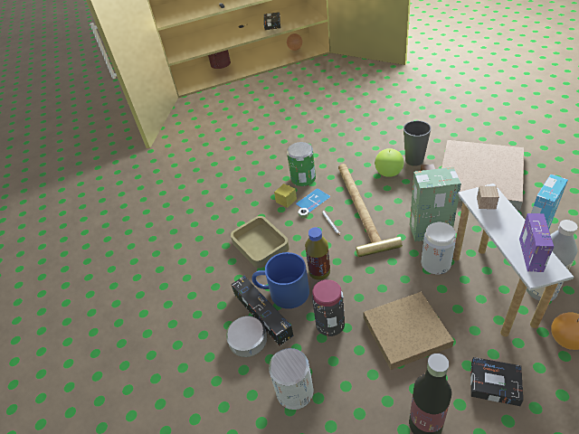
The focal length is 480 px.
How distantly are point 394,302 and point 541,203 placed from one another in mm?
378

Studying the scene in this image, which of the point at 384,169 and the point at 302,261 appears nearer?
the point at 302,261

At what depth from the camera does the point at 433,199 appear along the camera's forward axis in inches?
42.77

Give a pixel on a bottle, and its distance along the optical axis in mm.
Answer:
[317, 255], 1074 mm

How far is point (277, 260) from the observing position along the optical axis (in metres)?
1.098

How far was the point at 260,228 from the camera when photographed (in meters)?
1.280

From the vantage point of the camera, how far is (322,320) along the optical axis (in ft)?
3.226

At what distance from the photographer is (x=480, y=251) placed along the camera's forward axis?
3.715 feet

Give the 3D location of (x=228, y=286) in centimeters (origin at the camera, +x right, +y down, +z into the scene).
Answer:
(-14.8, 16.8, 115.7)

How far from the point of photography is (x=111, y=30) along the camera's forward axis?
1.369 meters

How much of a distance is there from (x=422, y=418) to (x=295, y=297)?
1.228 ft

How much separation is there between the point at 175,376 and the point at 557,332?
0.775m

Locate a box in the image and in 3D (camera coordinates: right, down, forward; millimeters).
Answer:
(497, 382), at (387, 308, 888)

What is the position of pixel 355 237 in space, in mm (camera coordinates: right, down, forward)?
(171, 52, 1220)

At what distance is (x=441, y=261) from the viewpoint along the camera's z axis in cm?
106.9

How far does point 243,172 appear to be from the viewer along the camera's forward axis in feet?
4.802

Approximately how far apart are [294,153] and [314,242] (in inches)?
13.82

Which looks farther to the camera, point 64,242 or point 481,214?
point 64,242

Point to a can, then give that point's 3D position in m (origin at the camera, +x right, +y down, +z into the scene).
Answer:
(291, 378), at (0.004, 0.289, 0.852)

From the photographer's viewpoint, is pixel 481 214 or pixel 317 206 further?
pixel 317 206
